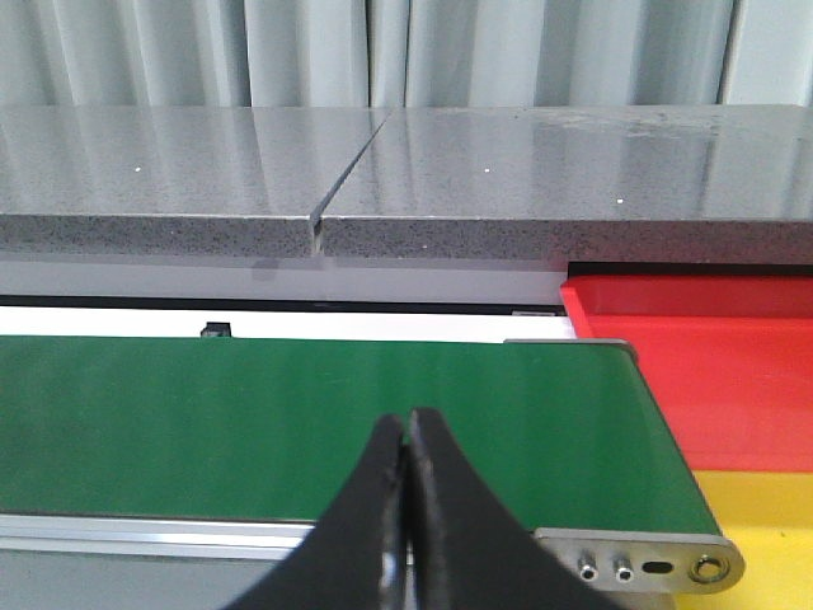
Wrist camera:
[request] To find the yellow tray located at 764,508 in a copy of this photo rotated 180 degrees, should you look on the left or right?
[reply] Left
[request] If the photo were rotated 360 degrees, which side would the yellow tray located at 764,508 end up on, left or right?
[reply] Right
